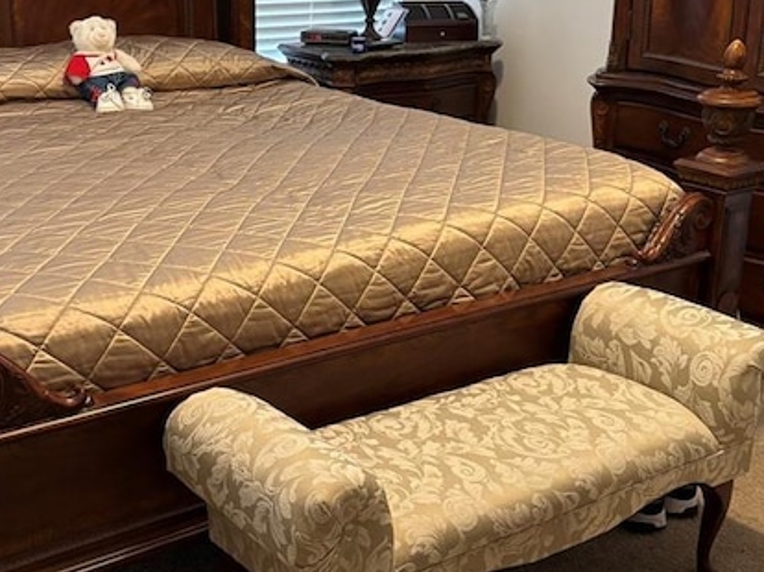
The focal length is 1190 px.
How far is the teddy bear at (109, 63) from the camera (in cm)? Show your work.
Opposite edges: (99, 16), (100, 114)
Actual size ≈ 28.3 cm
Size in the image = √((100 − 99)² + (114 − 16)²) = 98 px
Distance = focal length × actual size / size in the image = 1190 × 28.3 / 98 = 343.6 cm
